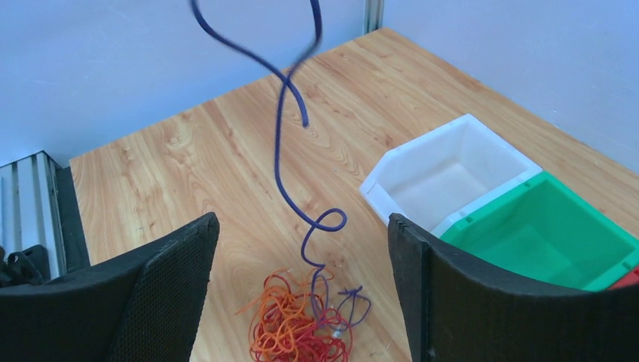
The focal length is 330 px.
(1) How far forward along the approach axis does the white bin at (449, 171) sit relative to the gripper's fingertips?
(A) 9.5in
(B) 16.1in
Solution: (A)
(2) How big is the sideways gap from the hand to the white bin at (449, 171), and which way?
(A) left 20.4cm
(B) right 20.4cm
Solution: (B)
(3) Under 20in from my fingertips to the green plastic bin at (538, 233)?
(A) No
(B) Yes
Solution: (B)
